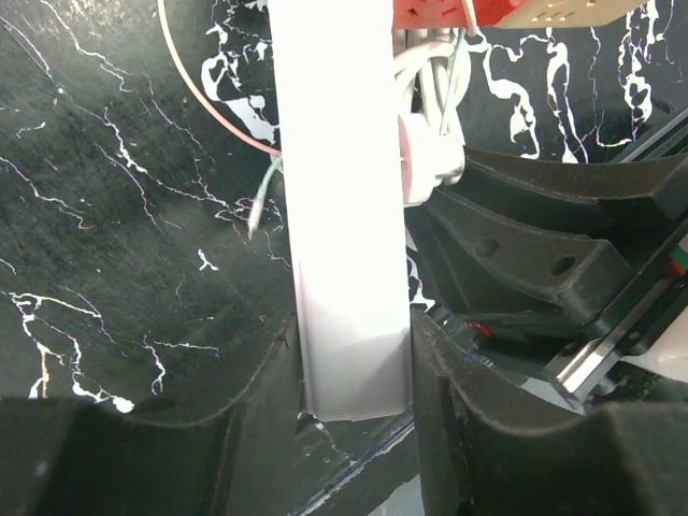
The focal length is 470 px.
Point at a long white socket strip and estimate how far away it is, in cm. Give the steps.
Location: (333, 56)
Edge pixels: (287, 211), (402, 205)
Apparent size = sqrt((402 - 287)^2 + (211 - 205)^2) = 115 px
True size: about 3.1 cm
Depth = focal length * true size / apparent size = 470 * 3.1 / 115 = 12.7 cm
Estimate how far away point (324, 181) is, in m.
0.123
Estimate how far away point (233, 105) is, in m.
0.240
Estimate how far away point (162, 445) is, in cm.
4.5
